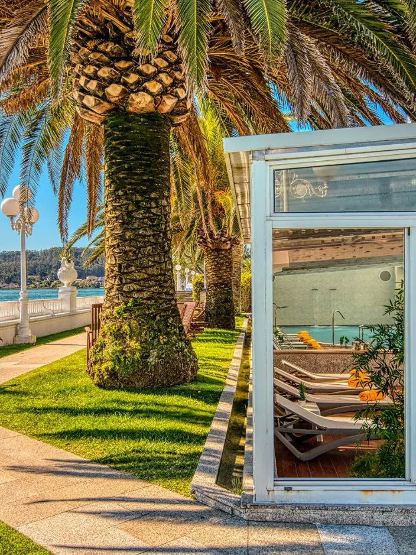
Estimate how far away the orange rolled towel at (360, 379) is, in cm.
614.8
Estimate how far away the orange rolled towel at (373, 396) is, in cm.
632.8
